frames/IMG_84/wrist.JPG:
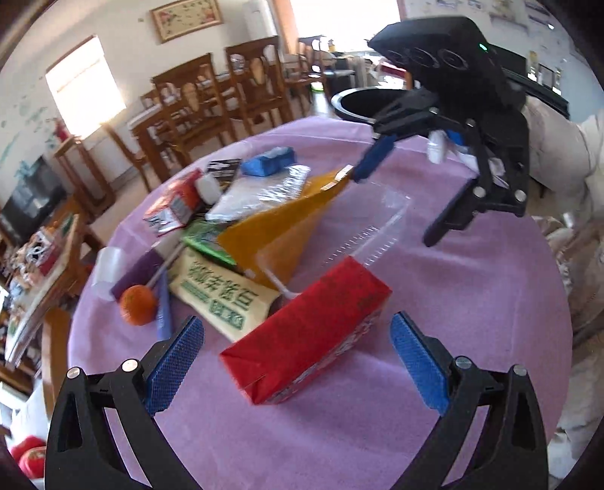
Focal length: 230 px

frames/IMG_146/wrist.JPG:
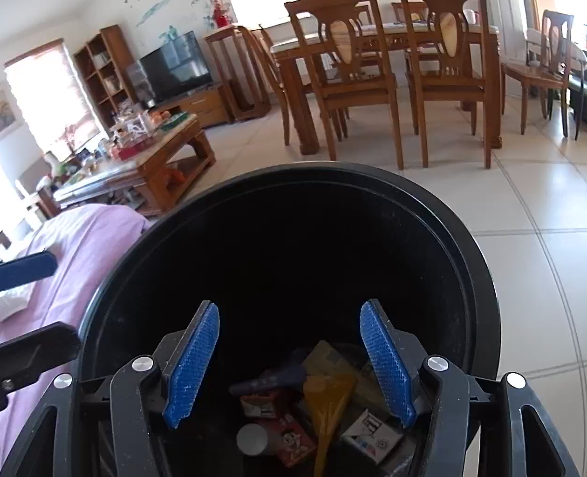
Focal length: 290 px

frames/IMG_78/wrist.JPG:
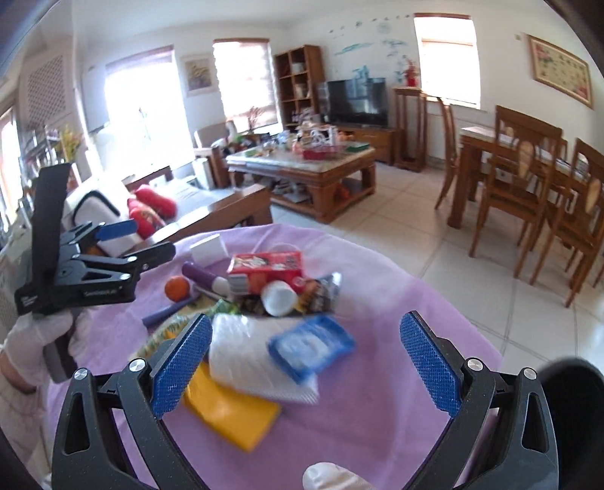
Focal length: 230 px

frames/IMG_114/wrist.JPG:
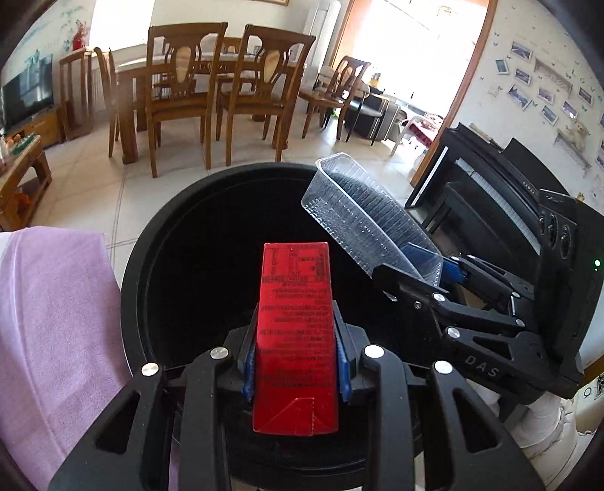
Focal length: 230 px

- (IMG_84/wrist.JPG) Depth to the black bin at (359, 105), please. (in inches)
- 16.8 in
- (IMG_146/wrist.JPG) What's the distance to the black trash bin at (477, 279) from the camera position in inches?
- 4.7 in
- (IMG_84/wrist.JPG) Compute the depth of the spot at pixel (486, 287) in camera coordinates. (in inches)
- 5.2 in
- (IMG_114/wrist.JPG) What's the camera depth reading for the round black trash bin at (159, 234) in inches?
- 5.7 in
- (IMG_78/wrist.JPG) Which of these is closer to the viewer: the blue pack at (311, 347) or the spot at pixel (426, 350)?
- The spot at pixel (426, 350)
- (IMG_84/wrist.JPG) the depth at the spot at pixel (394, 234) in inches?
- 6.8 in
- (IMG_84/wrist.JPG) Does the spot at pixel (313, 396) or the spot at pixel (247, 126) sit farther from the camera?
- The spot at pixel (247, 126)
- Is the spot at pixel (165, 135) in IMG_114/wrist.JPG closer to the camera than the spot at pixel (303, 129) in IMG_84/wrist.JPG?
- No
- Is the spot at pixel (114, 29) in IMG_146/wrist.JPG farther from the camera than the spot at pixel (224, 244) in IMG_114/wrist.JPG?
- Yes
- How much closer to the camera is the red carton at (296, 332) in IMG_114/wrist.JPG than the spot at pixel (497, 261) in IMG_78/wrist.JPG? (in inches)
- 43.8 in
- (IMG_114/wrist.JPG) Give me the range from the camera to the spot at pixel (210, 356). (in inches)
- 2.9 in
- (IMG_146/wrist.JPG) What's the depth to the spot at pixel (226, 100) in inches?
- 114.2 in
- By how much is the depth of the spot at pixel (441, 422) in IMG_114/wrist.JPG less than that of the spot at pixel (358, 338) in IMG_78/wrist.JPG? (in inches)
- 6.9 in
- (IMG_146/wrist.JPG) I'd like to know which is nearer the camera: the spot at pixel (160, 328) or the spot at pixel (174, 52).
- The spot at pixel (160, 328)
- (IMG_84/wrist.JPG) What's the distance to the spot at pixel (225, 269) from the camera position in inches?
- 6.5 in
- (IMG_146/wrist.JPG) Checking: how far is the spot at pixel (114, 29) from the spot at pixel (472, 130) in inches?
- 173.7 in
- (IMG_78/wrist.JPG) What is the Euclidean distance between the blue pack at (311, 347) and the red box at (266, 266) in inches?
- 4.1 in
